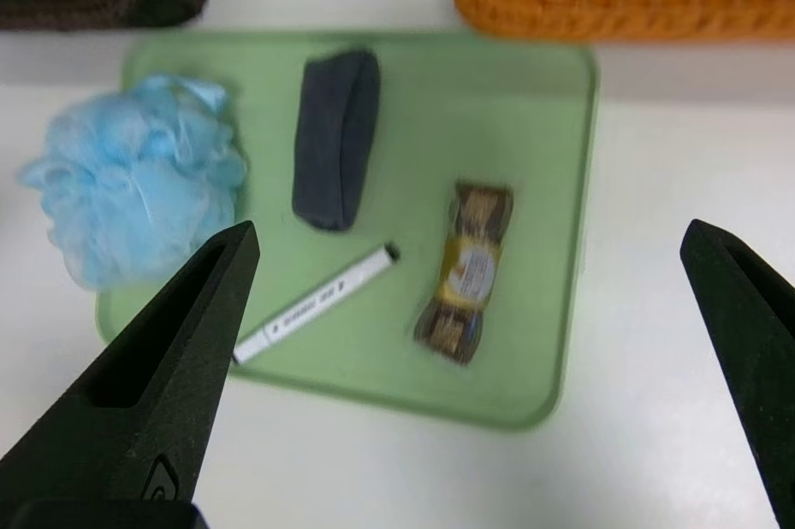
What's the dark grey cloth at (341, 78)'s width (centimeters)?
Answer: 5.2 centimeters
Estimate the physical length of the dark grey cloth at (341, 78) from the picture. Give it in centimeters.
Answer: 12.1 centimeters
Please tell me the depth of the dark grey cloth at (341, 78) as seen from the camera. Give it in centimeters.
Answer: 37.2 centimeters
